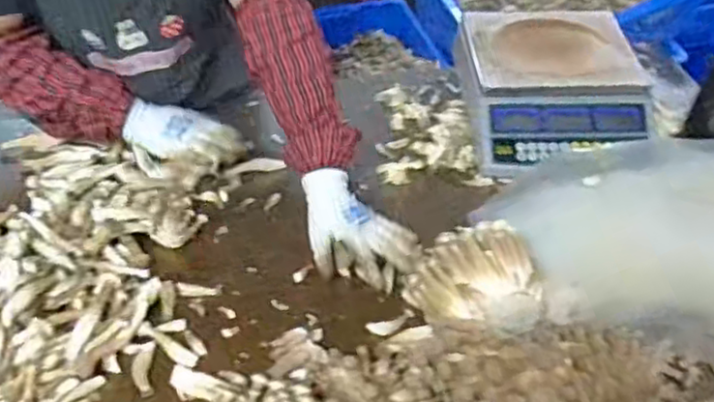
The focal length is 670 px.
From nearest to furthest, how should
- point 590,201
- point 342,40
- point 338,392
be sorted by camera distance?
1. point 338,392
2. point 590,201
3. point 342,40

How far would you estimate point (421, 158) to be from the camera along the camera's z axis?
3.253 feet

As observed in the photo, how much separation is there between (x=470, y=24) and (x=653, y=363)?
1.866ft

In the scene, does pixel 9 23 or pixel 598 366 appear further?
pixel 9 23

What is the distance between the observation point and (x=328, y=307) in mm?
830

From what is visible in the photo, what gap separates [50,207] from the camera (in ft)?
2.915

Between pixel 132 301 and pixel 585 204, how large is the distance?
0.575 m

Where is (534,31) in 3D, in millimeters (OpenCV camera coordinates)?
(278, -266, 1048)

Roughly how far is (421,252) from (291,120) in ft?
0.800

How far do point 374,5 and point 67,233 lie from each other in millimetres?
1047

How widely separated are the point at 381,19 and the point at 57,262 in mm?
1082

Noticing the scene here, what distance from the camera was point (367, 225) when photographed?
0.870 meters

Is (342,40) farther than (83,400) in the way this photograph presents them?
Yes

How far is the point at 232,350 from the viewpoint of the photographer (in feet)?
2.572

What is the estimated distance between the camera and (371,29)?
1.690 m

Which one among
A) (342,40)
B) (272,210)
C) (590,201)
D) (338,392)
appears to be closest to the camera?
(338,392)

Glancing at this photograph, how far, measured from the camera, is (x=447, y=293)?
2.384 feet

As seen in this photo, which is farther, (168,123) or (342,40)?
(342,40)

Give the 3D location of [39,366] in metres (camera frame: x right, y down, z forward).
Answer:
(-0.341, 0.178, 0.718)

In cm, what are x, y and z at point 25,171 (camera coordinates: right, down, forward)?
(-47.6, -4.2, 96.2)

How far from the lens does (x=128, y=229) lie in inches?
33.78

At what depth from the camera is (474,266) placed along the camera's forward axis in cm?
71.6

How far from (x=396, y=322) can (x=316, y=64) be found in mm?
350
